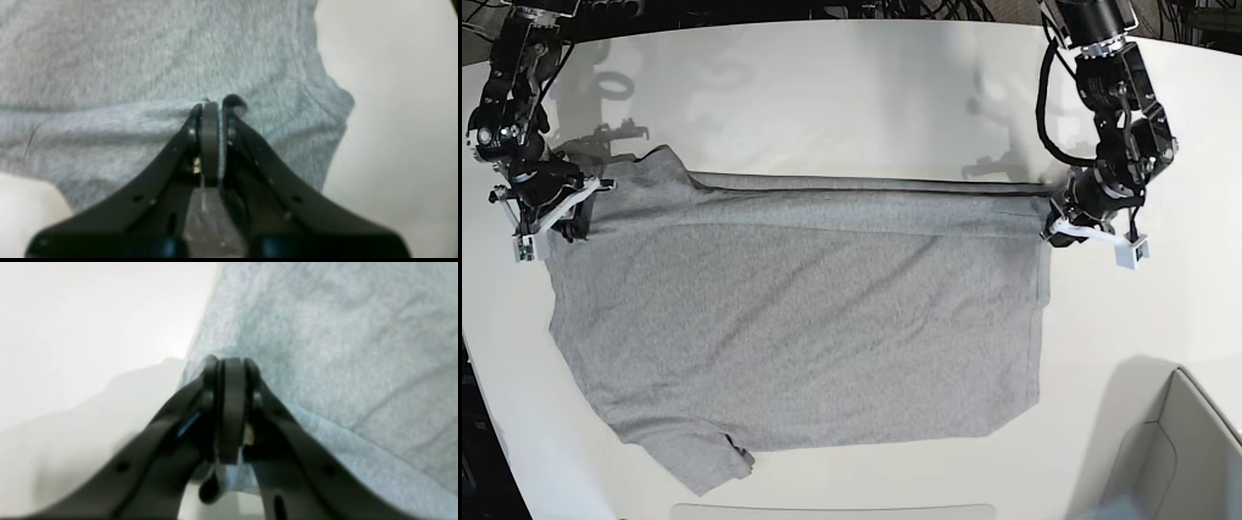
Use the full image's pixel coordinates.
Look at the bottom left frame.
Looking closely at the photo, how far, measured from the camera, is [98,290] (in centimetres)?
11.7

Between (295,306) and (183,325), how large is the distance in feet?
0.28

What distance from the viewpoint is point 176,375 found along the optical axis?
0.14 meters

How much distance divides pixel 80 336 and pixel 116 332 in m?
0.02

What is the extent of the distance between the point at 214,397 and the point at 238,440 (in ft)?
0.07

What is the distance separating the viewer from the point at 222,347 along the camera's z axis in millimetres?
149

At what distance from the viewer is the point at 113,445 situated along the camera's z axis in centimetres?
12.3

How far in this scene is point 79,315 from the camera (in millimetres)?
114

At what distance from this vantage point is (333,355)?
191 mm

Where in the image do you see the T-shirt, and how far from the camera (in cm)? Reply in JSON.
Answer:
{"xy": [355, 336], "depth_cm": 20.2}

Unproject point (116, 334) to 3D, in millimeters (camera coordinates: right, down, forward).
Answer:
(-56, -28, 122)

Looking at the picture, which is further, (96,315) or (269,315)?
(269,315)

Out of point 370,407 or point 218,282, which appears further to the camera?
point 370,407

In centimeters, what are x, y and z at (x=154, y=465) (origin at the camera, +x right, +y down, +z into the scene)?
(-2.0, 2.0, 6.5)

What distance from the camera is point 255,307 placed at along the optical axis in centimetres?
15.7

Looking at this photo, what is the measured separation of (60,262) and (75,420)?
7.4 cm

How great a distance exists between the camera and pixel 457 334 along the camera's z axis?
0.28m

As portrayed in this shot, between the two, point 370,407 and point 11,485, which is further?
point 370,407
